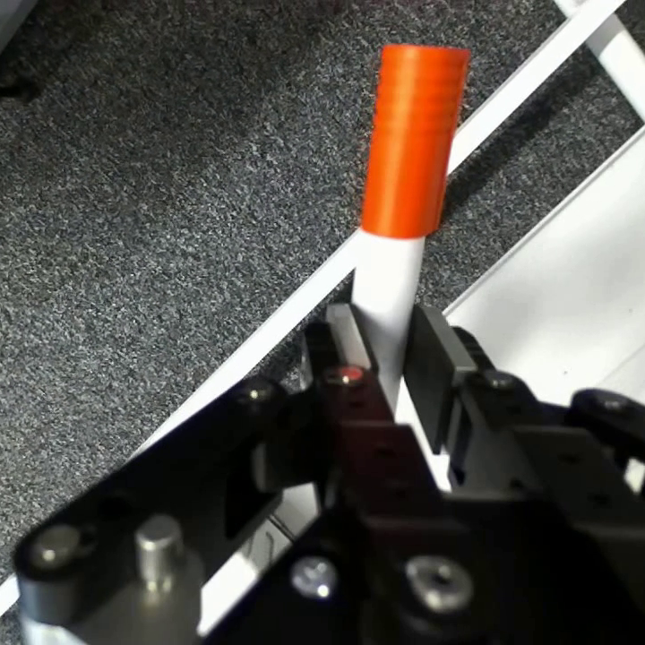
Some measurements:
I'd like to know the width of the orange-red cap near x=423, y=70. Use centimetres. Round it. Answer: approximately 2 centimetres
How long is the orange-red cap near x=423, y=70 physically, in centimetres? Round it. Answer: approximately 4 centimetres
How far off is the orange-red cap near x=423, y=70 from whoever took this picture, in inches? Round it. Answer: approximately 6 inches
